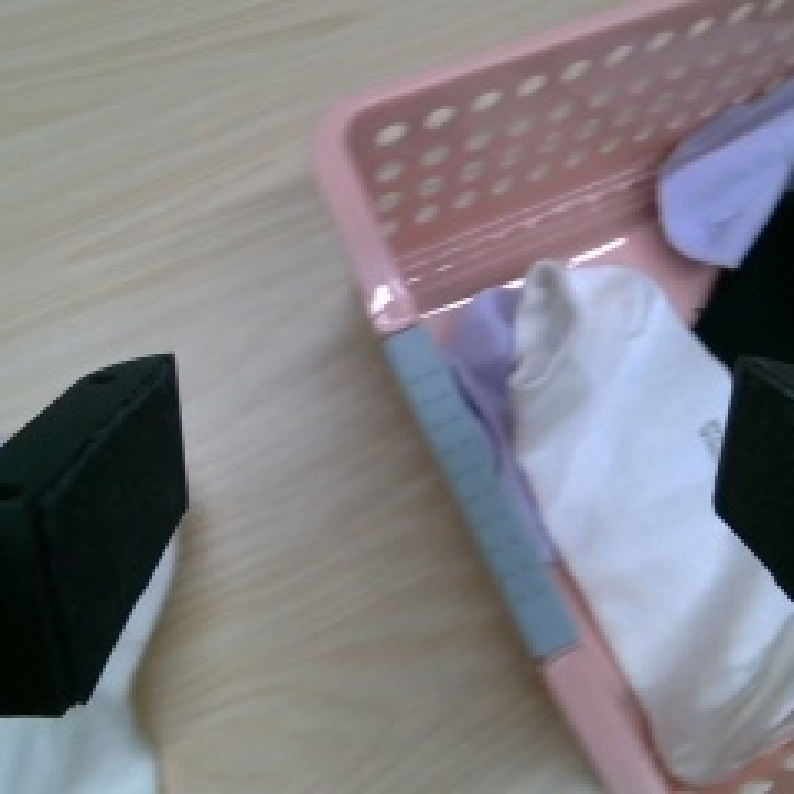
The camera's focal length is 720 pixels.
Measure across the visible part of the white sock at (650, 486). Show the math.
Actual span ≈ 15.4 cm
Edge pixels: (567, 272), (754, 753)
Apparent span = √((754 − 567)² + (753 − 272)²) = 516 px
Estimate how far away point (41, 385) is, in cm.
24.5
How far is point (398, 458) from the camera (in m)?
0.246
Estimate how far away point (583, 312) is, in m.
0.252
